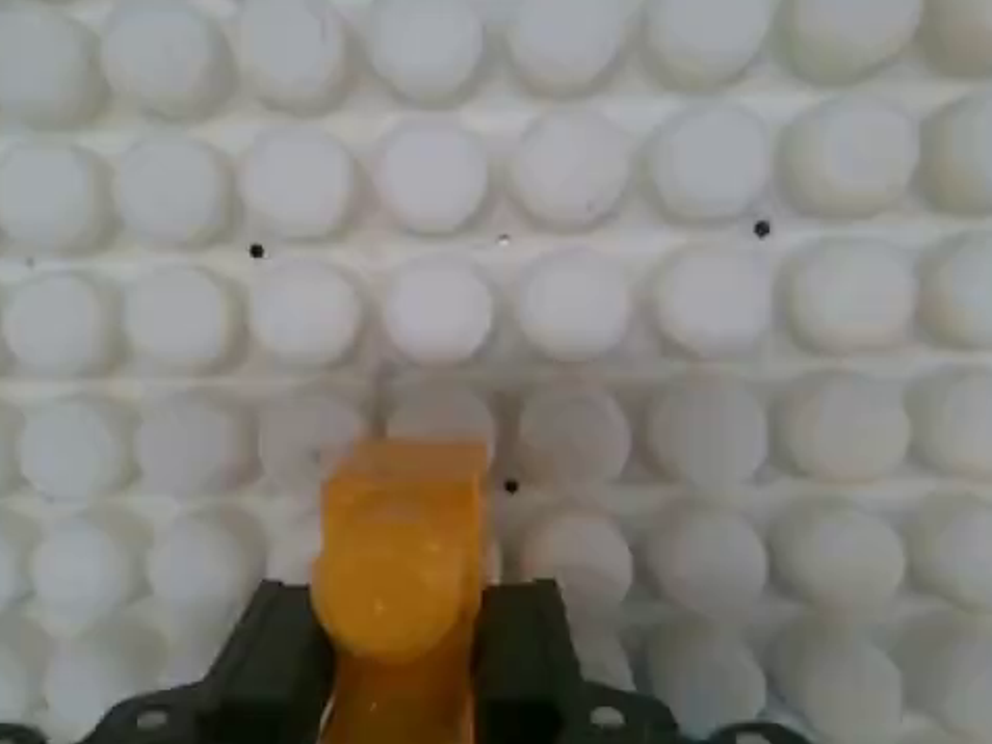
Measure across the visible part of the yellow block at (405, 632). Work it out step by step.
True size ≈ 2.3 cm
Endpoints: (325, 629), (475, 635)
Size in the image = √((475 − 325)² + (635 − 629)²) = 150 px
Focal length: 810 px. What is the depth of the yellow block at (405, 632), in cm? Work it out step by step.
Distance = focal length × true size / size in the image = 810 × 2.3 / 150 = 12.4 cm
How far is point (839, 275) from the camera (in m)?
0.179
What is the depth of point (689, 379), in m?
0.192
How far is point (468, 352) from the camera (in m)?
0.188
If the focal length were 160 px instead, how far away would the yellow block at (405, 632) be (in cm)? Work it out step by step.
Distance = focal length × true size / size in the image = 160 × 2.3 / 150 = 2.5 cm
